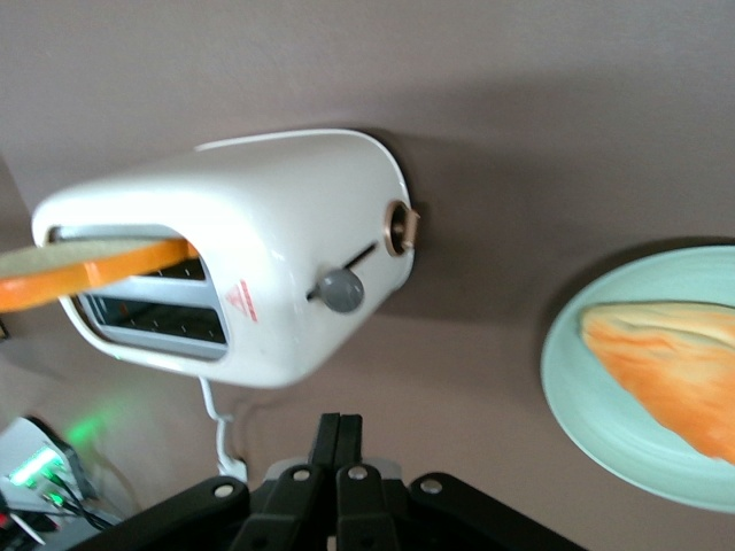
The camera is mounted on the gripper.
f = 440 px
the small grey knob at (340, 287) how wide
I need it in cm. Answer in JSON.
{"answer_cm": 2.3}

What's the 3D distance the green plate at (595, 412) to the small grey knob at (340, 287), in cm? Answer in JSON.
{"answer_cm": 24.2}

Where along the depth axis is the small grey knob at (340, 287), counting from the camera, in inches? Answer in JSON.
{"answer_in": 8.5}

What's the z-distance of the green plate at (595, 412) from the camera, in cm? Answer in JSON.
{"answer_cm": 33.6}

